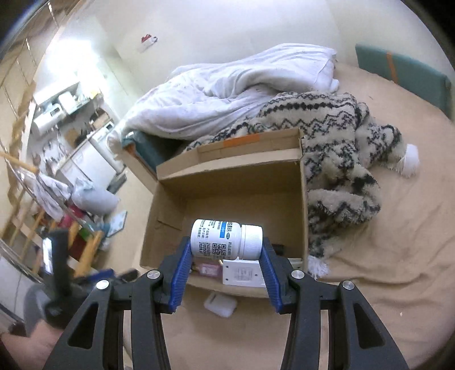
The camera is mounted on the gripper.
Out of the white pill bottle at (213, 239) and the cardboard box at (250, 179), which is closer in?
The white pill bottle.
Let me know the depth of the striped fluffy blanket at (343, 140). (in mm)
299 millimeters.
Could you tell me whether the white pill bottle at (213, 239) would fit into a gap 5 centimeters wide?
Yes.
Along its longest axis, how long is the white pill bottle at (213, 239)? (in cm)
4.5 centimeters.
